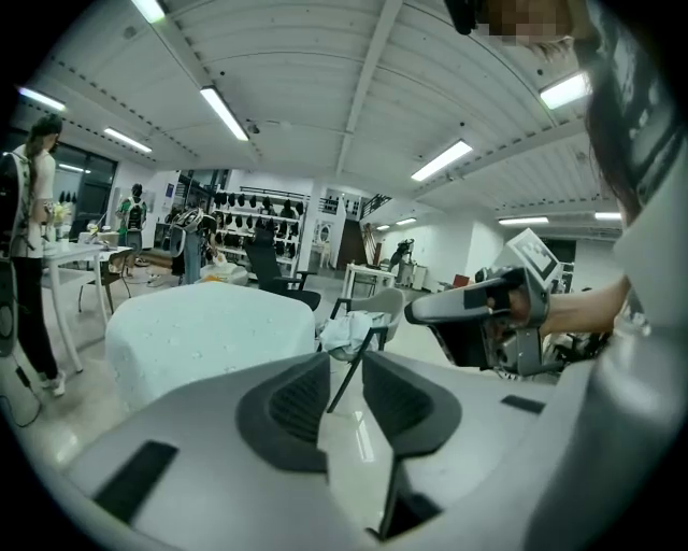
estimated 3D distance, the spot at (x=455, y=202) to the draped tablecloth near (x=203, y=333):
4.9 meters
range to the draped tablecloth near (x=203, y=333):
0.3 meters
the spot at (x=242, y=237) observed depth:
3.0 meters
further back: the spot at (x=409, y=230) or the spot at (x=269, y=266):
The spot at (x=409, y=230)
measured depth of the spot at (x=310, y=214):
3.6 meters
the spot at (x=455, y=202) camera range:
3.4 meters
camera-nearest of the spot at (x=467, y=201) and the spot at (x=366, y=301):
The spot at (x=366, y=301)
